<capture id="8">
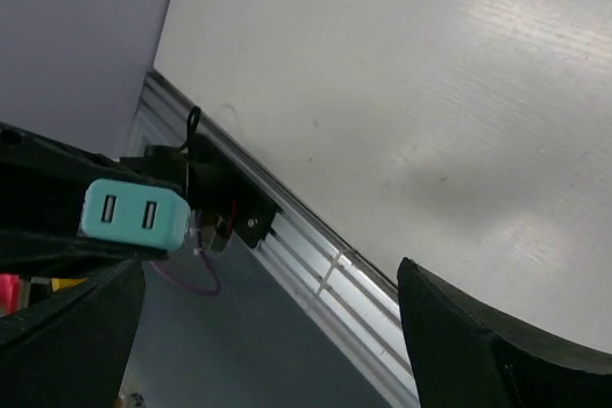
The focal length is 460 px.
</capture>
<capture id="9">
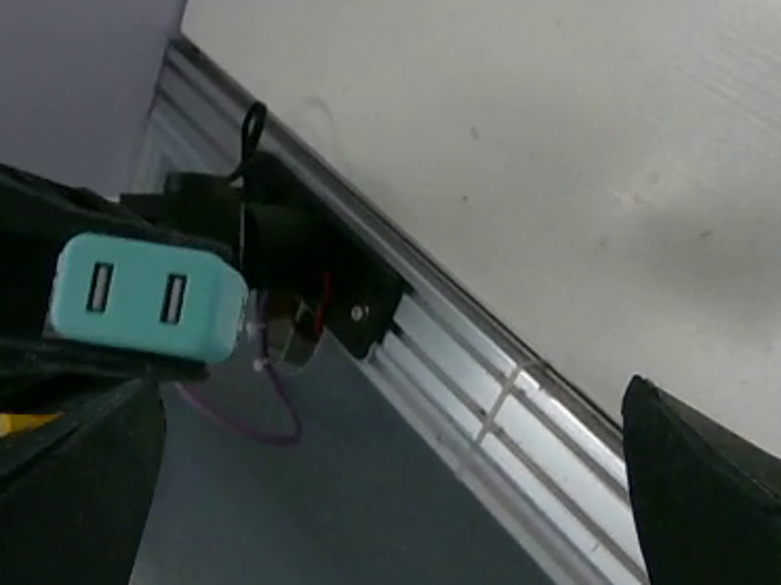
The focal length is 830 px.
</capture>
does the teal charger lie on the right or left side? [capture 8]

left

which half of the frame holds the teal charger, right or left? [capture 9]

left

